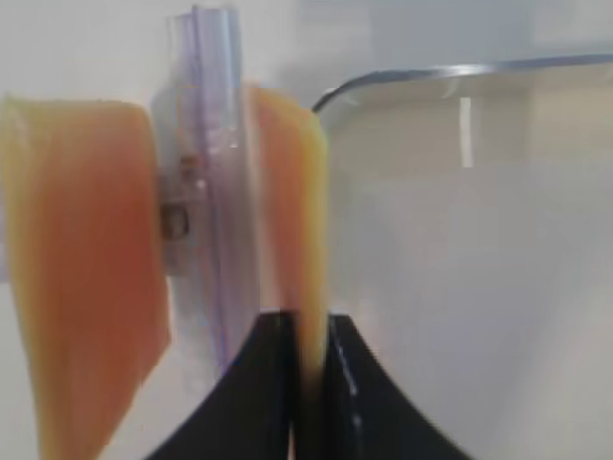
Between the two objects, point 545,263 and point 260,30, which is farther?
point 545,263

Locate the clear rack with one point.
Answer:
(207, 166)

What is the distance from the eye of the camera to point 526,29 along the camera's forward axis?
0.192 m

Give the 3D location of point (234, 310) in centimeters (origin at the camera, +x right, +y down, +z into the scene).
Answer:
(-2.5, 2.8, 21.5)

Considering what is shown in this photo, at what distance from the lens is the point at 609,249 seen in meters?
0.214

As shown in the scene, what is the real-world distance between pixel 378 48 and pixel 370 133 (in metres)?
0.028

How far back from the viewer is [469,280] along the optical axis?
219 mm

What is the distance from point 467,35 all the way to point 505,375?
0.401ft

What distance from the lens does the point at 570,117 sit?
20.2 centimetres

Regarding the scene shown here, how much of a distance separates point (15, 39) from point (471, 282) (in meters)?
0.175

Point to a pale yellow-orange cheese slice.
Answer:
(290, 203)

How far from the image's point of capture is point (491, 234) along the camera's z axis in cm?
21.4

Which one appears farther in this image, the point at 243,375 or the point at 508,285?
the point at 508,285

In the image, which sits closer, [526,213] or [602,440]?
[526,213]

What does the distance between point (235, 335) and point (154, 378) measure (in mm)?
38

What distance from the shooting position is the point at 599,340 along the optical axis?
0.730 feet

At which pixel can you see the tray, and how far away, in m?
(498, 68), 0.193 m

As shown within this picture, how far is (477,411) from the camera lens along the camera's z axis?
0.232 meters

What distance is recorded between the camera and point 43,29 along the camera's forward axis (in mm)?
194

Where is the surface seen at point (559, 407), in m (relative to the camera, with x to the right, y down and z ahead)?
(0.093, 0.065, 0.230)
